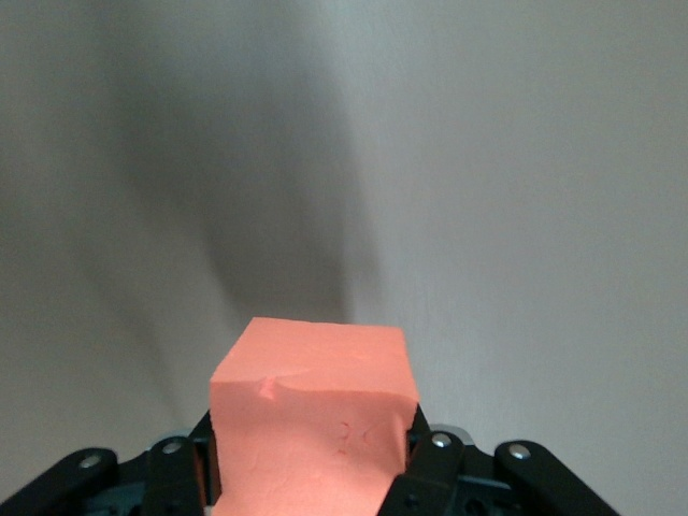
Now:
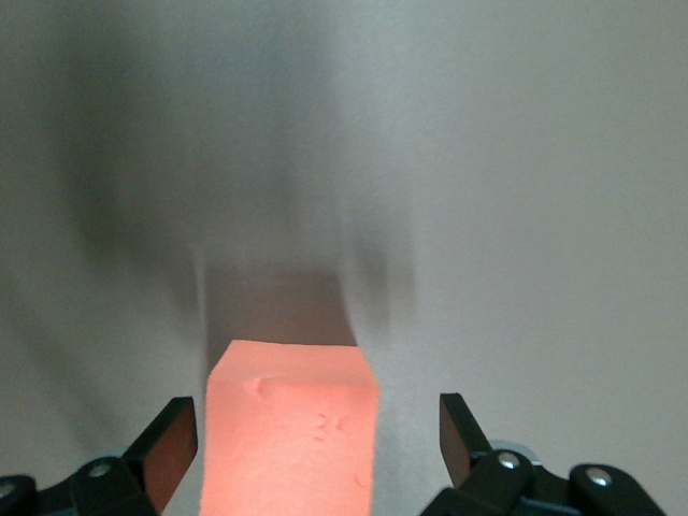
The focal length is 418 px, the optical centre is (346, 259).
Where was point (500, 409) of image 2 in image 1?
[486, 249]
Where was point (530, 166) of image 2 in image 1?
[472, 37]
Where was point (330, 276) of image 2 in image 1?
[321, 162]
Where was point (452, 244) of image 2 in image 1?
[416, 117]
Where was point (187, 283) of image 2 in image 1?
[212, 187]
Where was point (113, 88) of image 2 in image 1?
[132, 50]
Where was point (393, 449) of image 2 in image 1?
[399, 295]
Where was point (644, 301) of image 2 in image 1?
[602, 134]
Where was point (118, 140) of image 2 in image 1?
[143, 88]
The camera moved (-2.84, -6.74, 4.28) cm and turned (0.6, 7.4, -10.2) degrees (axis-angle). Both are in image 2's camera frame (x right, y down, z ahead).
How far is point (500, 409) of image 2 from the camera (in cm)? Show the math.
Match in image 1: (486, 249)
Lens distortion: small
Corrected for the turn = (486, 249) rotated by (-0.6, -7.4, 10.2) degrees = (428, 273)
Disparity in y = 273 - 409 = -136 px
Pixels from centre = 273 - 259 = 14 px
Depth = (focal length * move down - pixels from centre * move ahead) / disparity = (418 * (-6.74) - 14 * 4.28) / (-136) = (-2817.32 - 59.92) / (-136) = -2877.24 / (-136) = 21.2 cm
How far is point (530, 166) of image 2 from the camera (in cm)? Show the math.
Match in image 1: (472, 37)
Lens distortion: small
Corrected for the turn = (472, 37) rotated by (-0.6, -7.4, 10.2) degrees = (450, 70)
Disparity in y = 70 - 166 = -96 px
Pixels from centre = 70 - 259 = -189 px
Depth = (focal length * move down - pixels from centre * move ahead) / disparity = (418 * (-6.74) - (-189) * 4.28) / (-96) = (-2817.32 - (-808.92)) / (-96) = -2008.4 / (-96) = 20.9 cm
